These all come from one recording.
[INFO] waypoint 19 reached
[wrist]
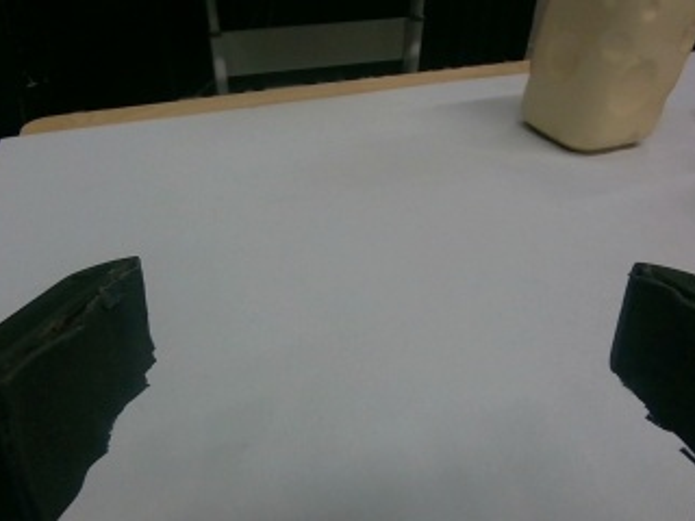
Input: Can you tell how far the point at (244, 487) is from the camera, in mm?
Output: 155
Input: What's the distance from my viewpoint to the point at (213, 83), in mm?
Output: 1651
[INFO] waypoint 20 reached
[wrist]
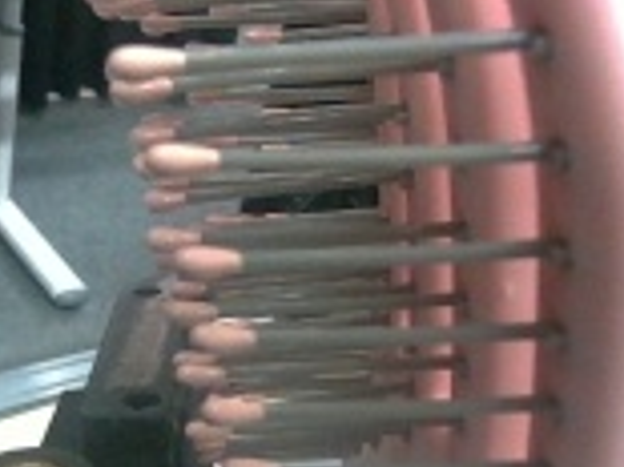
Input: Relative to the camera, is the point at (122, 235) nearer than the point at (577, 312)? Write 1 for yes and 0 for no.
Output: 0
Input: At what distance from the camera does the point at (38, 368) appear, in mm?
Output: 1421
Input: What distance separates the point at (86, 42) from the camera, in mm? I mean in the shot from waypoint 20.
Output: 2261
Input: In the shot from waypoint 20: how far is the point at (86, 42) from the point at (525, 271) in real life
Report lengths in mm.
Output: 2331
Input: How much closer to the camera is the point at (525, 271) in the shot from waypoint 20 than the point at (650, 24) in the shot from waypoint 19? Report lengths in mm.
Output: 239
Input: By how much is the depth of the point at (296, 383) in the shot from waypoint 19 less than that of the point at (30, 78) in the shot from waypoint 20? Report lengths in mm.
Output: 2008
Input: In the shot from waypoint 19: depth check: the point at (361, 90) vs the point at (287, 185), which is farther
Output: point at (361, 90)
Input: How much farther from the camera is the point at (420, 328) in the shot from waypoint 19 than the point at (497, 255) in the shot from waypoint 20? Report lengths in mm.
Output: 152
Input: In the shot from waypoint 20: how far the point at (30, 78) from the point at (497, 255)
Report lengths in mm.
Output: 2289
